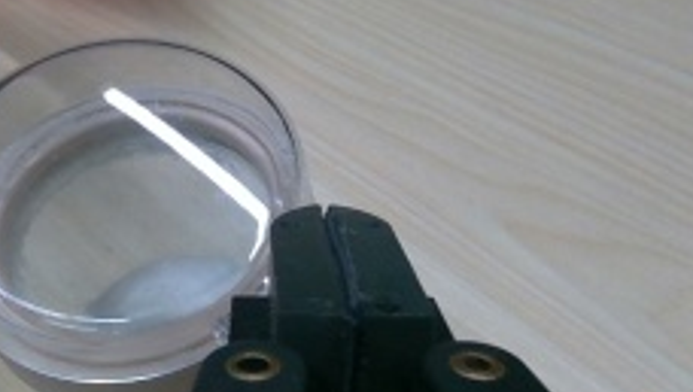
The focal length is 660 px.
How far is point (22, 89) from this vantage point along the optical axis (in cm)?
14.7

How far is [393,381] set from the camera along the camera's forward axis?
0.261 ft

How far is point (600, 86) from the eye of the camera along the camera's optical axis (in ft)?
1.02

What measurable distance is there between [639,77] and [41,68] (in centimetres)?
26.2

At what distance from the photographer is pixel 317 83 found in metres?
0.30

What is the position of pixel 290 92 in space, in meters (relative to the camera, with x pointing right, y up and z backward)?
(-0.026, 0.047, -0.301)

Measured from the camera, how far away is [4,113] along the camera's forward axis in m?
0.14

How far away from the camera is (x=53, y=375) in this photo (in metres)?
0.11

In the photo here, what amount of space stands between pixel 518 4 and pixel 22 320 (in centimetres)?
29.8

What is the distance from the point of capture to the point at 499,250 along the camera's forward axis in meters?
0.25

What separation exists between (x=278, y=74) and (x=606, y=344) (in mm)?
177

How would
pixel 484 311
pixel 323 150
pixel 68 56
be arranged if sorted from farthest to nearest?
pixel 323 150 > pixel 484 311 > pixel 68 56

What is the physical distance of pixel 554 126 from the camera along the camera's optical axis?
0.29m

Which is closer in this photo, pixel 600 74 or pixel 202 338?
pixel 202 338

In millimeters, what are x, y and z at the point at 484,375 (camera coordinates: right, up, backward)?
(15, -20, -73)

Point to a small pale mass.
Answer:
[156,290]

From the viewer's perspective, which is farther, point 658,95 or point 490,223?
point 658,95

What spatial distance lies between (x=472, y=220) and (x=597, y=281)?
48mm
